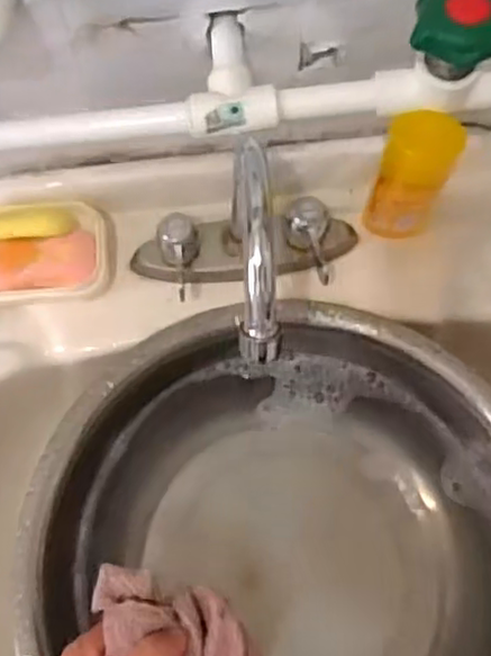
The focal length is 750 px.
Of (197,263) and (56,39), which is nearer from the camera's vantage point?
(56,39)

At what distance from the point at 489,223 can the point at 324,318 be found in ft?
0.552

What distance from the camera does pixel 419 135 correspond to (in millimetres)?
462

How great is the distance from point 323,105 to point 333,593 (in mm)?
389

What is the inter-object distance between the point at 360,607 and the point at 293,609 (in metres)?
0.053

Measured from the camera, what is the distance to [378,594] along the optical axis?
2.048ft

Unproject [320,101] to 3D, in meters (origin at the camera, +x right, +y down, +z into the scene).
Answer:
(0.046, -0.139, 0.459)

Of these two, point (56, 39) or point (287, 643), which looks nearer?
point (56, 39)

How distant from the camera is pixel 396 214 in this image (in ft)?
1.940

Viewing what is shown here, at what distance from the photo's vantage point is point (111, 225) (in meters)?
0.620

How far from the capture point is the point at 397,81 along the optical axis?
1.521 ft

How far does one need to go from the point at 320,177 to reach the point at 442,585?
336 millimetres

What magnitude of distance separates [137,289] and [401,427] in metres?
0.243

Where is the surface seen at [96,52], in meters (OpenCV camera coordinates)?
(-0.099, -0.183, 0.482)

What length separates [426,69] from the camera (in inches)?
17.29

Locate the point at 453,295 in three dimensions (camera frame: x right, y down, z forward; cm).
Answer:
(16.5, -2.8, 61.8)

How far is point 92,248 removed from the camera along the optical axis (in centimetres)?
59.9

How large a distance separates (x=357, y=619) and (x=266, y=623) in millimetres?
72

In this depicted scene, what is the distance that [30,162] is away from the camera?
23.61 inches

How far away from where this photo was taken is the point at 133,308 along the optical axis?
2.042 ft
